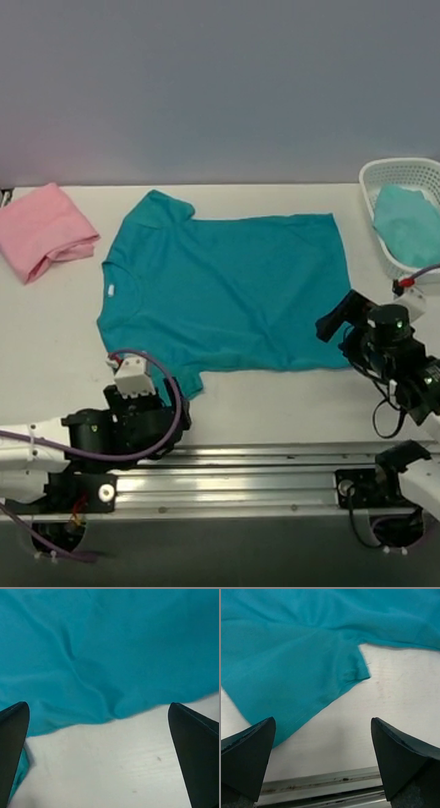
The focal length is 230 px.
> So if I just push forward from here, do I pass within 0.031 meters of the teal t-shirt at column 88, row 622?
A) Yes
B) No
B
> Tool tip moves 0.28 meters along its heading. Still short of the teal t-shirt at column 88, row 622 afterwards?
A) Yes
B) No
B
